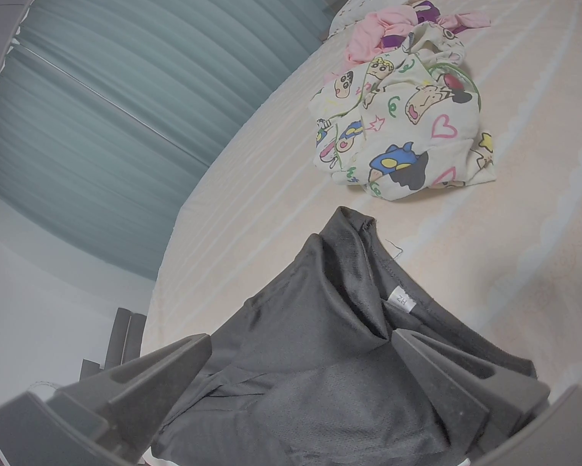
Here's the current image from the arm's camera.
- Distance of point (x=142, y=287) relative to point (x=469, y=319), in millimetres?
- 2833 mm
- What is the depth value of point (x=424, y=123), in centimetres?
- 12.6 cm
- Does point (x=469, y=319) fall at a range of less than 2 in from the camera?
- no
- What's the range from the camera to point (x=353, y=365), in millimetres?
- 118 mm
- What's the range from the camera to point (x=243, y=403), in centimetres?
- 16.5 cm
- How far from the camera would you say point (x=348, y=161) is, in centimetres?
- 19.0 cm
